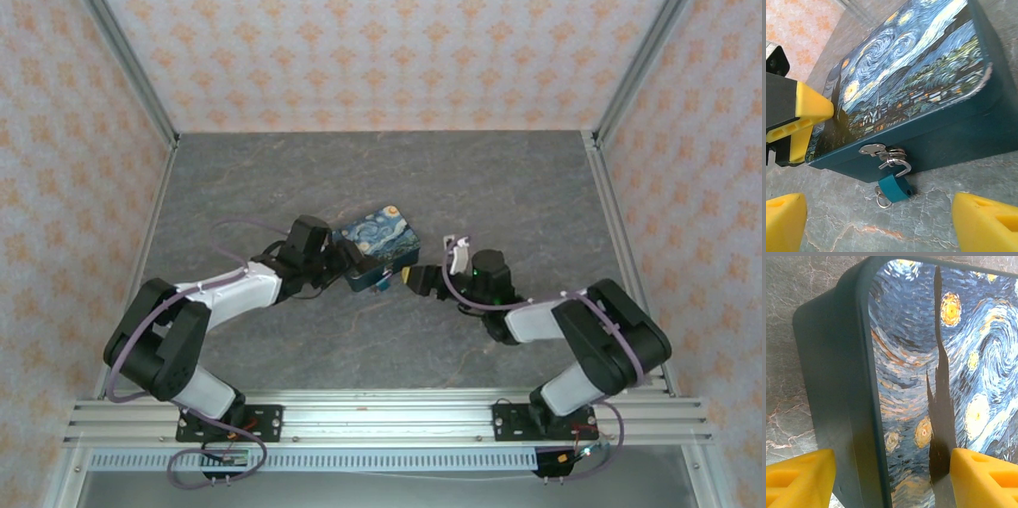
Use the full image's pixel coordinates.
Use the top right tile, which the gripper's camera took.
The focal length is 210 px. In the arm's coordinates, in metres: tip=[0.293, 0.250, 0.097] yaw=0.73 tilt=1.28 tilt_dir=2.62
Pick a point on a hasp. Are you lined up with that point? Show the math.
Hasp: pixel (879, 150)
Where the gripper would land if lowered vertically: (965, 231)
Offset right in the picture ≈ -0.020 m
Offset up in the picture ≈ 0.046 m
Picture right, in the arm's axes = (cos(yaw), sin(yaw)) = (cos(0.73), sin(0.73)) = (0.745, 0.667)
Picture up, in the arm's axes = (-sin(yaw), cos(yaw)) = (-0.667, 0.745)
Move = offset right · picture right + offset up · picture up = -0.020 · (0.745, 0.667) + 0.046 · (-0.667, 0.745) = (-0.046, 0.021) m
Target = tip + move = (0.293, 0.250) + (-0.046, 0.021) = (0.247, 0.271) m
Length of the move = √((-0.046)² + 0.021²) = 0.051 m
Lined up (within 0.02 m)? 0.051 ≥ 0.02, so no
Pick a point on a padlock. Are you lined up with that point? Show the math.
Padlock: pixel (893, 189)
Where the gripper would land if lowered vertically: (965, 231)
Offset right in the picture ≈ -0.045 m
Offset up in the picture ≈ 0.037 m
Picture right, in the arm's axes = (cos(yaw), sin(yaw)) = (cos(0.73), sin(0.73)) = (0.745, 0.667)
Picture up, in the arm's axes = (-sin(yaw), cos(yaw)) = (-0.667, 0.745)
Move = offset right · picture right + offset up · picture up = -0.045 · (0.745, 0.667) + 0.037 · (-0.667, 0.745) = (-0.058, -0.002) m
Target = tip + move = (0.293, 0.250) + (-0.058, -0.002) = (0.235, 0.248) m
Length of the move = √((-0.058)² + (-0.002)²) = 0.058 m
Lined up (within 0.02 m)? 0.058 ≥ 0.02, so no
